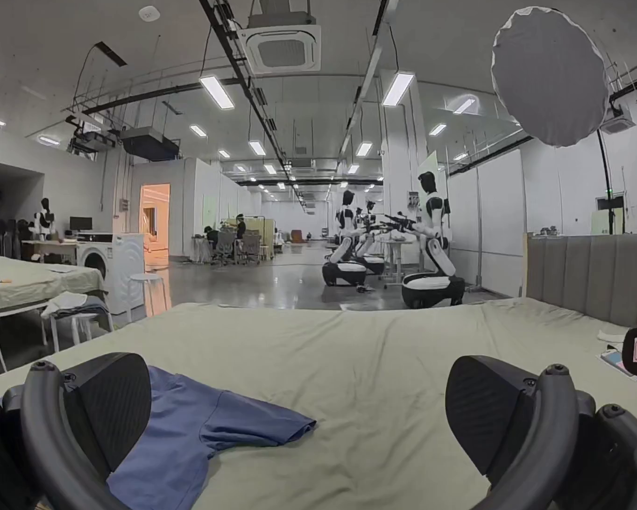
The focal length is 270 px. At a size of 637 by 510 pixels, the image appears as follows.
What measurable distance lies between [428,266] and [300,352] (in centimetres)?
505.8

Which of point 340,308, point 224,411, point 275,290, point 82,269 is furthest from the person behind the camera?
point 275,290

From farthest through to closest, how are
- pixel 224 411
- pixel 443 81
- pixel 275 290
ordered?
1. pixel 443 81
2. pixel 275 290
3. pixel 224 411

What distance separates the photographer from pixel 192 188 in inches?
275.46

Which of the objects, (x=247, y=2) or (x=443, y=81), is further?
(x=443, y=81)

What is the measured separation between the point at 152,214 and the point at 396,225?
760.6 cm

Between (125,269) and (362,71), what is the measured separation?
7.15 meters

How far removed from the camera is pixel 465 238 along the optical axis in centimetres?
389.6

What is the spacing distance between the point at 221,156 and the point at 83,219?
522.0cm

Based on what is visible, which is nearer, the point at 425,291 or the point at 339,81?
the point at 425,291

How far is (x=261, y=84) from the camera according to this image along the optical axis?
6.62 m

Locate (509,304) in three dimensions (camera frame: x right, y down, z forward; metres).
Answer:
(1.035, 0.288, 1.195)

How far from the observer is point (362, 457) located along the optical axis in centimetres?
35.9

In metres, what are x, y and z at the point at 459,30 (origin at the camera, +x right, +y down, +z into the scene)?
(3.206, -4.698, 3.781)

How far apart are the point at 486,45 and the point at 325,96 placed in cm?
487.2

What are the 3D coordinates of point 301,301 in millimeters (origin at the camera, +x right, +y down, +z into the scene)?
(-224, 632, 3539)

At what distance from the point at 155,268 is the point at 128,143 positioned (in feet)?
11.38

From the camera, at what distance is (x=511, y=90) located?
1176 mm

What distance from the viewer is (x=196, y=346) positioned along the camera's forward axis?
0.80m

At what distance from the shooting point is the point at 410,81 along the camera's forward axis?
3.72 meters

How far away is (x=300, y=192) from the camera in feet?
28.32

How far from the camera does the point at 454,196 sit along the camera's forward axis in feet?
13.66

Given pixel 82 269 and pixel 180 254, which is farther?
pixel 180 254
